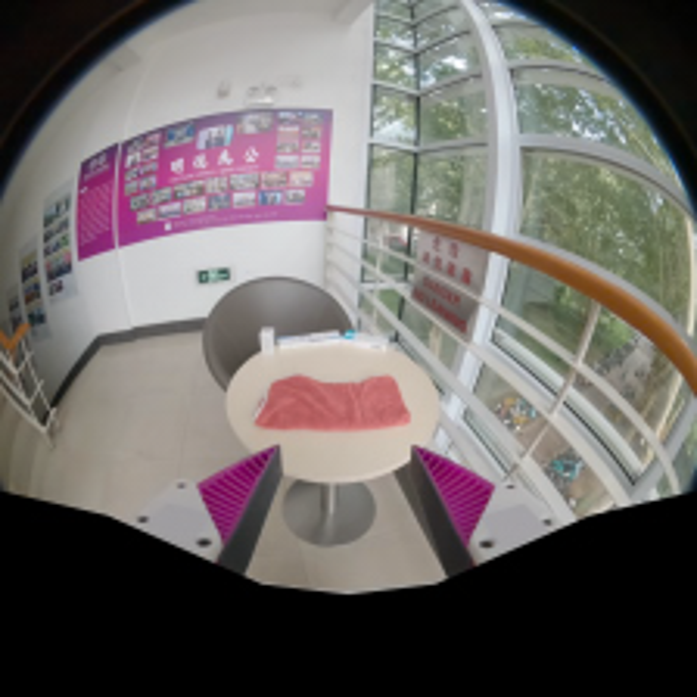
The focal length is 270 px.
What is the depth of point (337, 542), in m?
1.024
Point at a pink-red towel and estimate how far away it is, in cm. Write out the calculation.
Position in the image: (300, 402)
Endpoints: (262, 404), (402, 404)
Size in the image = 402 − 262 = 140 px
Physical size ≈ 35.8 cm
Distance = focal length × physical size ÷ size in the image = 270 × 35.8 ÷ 140 = 69.0 cm
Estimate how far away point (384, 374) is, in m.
0.841
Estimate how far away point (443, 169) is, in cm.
204.7
